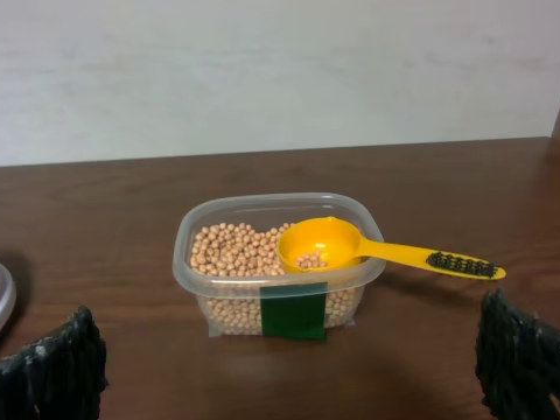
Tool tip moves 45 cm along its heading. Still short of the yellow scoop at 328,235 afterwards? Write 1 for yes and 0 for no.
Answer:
0
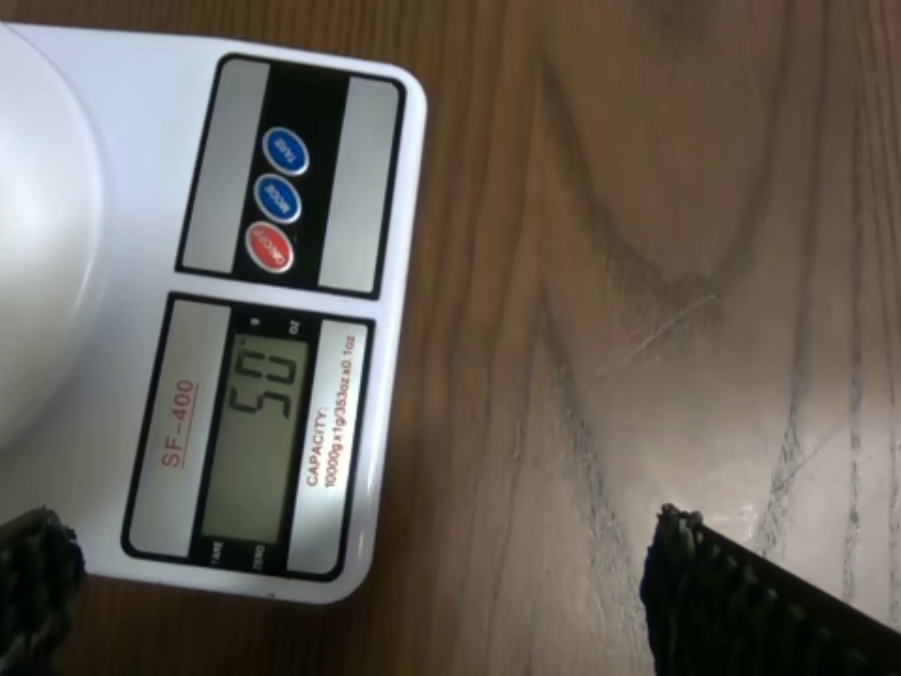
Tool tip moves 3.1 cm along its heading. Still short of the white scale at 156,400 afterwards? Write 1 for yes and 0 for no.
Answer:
1
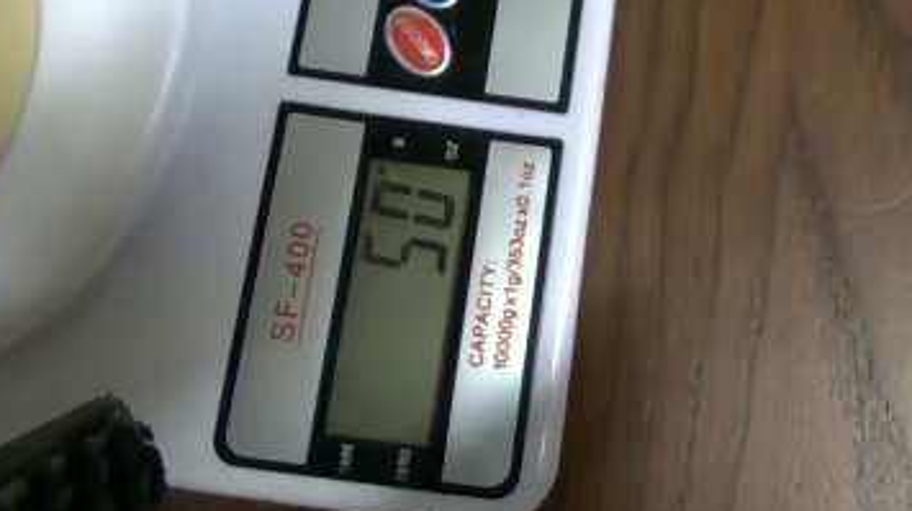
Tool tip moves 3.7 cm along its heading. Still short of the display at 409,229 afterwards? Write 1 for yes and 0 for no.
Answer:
1
